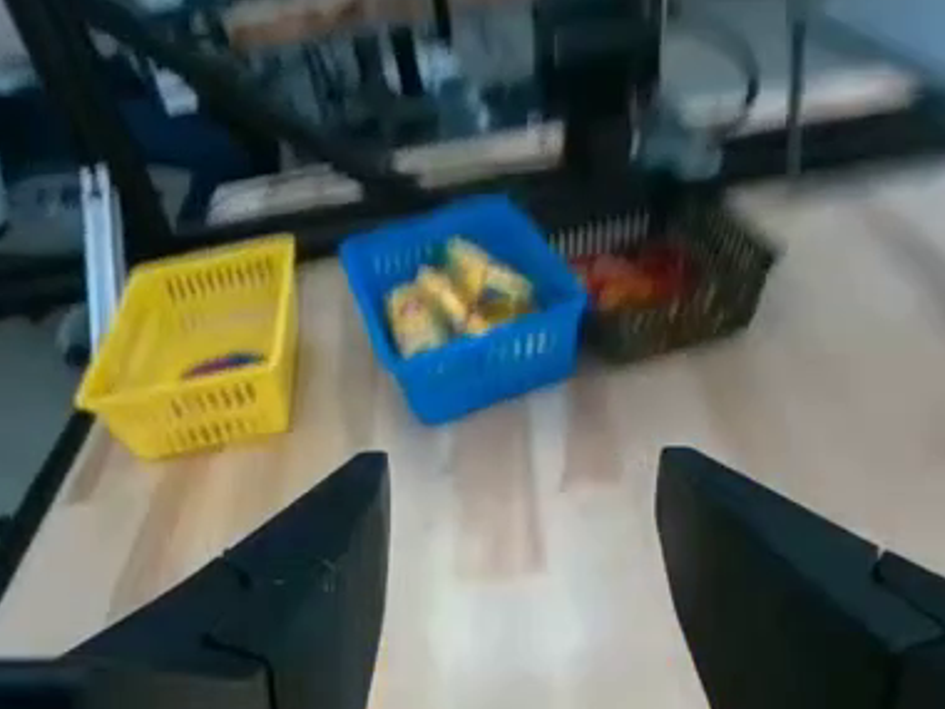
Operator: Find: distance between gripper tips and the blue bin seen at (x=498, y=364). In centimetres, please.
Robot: ~33 cm
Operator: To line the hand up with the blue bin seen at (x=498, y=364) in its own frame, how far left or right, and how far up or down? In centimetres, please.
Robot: 1 cm right / 10 cm down
